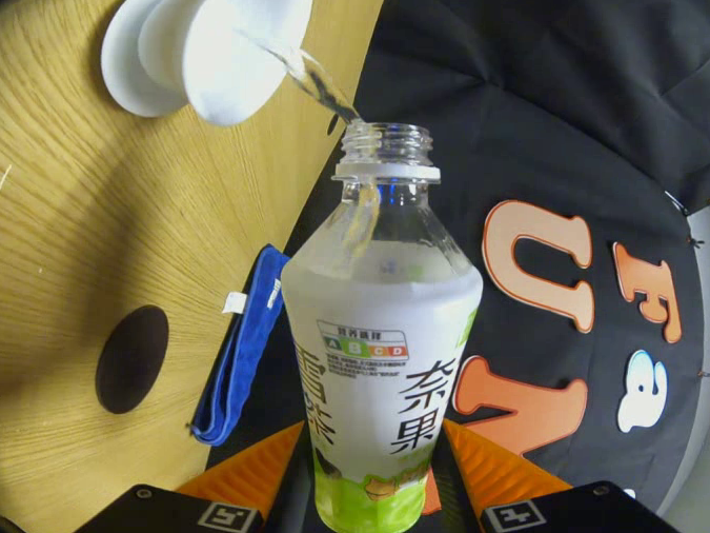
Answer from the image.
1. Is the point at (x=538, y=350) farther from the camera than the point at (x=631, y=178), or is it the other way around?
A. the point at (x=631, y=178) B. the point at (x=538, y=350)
A
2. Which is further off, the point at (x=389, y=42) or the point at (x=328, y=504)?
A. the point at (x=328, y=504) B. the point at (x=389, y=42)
B
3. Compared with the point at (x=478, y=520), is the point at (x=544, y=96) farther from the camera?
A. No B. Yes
B
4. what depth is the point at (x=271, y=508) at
3 inches.
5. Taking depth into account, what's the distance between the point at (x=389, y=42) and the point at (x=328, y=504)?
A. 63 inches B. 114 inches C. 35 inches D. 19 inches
C
